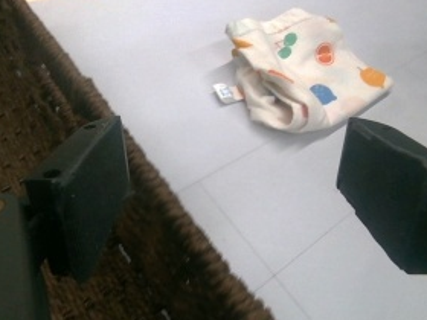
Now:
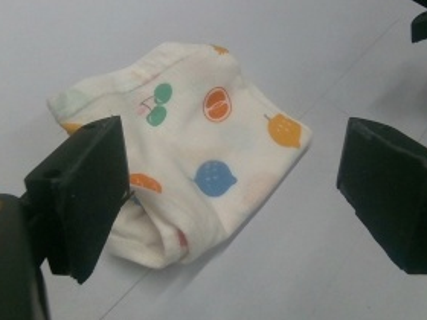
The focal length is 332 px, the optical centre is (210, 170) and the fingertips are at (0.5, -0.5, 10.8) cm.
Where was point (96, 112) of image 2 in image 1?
[253, 38]
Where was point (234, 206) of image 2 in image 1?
[336, 111]
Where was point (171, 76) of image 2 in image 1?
[297, 29]
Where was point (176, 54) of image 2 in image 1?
[301, 15]
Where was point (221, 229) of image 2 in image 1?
[328, 118]
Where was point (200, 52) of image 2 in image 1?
[317, 17]
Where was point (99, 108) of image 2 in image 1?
[255, 36]
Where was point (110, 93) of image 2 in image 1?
[260, 30]
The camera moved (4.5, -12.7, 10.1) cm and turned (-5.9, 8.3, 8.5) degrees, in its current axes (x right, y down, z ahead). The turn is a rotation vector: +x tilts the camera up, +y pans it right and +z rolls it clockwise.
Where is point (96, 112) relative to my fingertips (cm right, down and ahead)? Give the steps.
In image 1: (253, 38)
Lens distortion: small
Without the rotation = (253, 38) rotated by (5.9, -8.3, -8.5) degrees = (182, -4)
Shift in y = -4 − 112 = -116 px
Pixels from centre = -4 − 170 = -174 px
Depth = (focal length × move down − pixels from centre × move ahead) / shift = (332 × (-12.7) − (-174) × 10.1) / (-116) = (-4216.4 − (-1757.4)) / (-116) = -2459 / (-116) = 21.2 cm
Right of the camera = (x − centre x) × depth / focal length = (96 − 210) × 21.2 / 332 = -7.3 cm
Down from the camera = (y − centre y) × depth / focal length = (112 − 170) × 21.2 / 332 = -3.7 cm
From the fingertips = (right, down, depth) − fingertips = (-7.3, -3.7, 21.2) − (0.5, -0.5, 10.8) = (-7.8, -3.2, 10.4) cm
Would closing now pinch that exact spot? no
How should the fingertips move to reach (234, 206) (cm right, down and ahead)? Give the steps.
In image 1: (336, 111)
Lens distortion: small
Without the rotation = (336, 111) rotated by (5.9, -8.3, -8.5) degrees = (274, 64)
Shift in y = 64 − 206 = -142 px
Pixels from centre = 64 − 170 = -106 px
Depth = (focal length × move down − pixels from centre × move ahead) / shift = (332 × (-12.7) − (-106) × 10.1) / (-142) = (-4216.4 − (-1070.6)) / (-142) = -3145.8 / (-142) = 22.2 cm
Right of the camera = (x − centre x) × depth / focal length = (234 − 210) × 22.2 / 332 = 1.6 cm
Down from the camera = (y − centre y) × depth / focal length = (206 − 170) × 22.2 / 332 = 2.4 cm
From the fingertips = (right, down, depth) − fingertips = (1.6, 2.4, 22.2) − (0.5, -0.5, 10.8) = (1.1, 2.9, 11.4) cm
Would closing now pinch that exact spot? no
